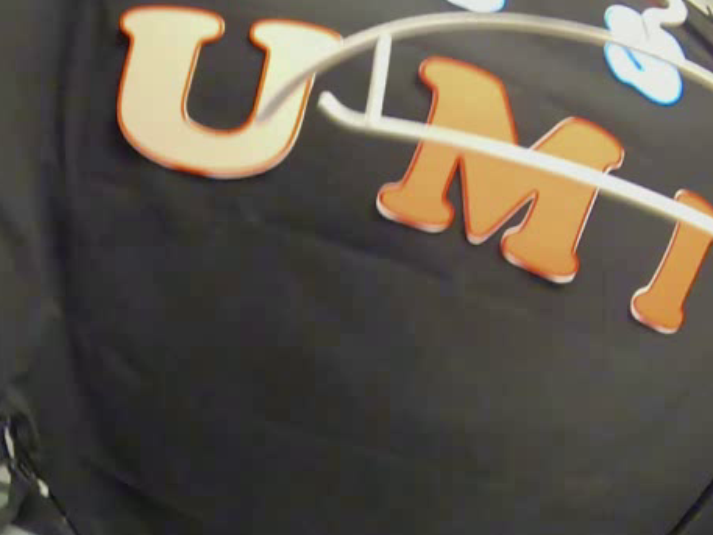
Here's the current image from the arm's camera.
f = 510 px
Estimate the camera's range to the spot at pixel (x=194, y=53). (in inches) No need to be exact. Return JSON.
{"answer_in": 25}

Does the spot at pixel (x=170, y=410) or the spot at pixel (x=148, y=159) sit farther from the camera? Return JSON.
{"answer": "spot at pixel (x=170, y=410)"}

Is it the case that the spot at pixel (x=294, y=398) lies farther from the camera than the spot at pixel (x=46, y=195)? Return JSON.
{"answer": true}

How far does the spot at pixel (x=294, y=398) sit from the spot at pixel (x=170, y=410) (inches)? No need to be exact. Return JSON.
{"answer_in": 10}

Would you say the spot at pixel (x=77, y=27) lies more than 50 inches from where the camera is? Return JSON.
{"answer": false}

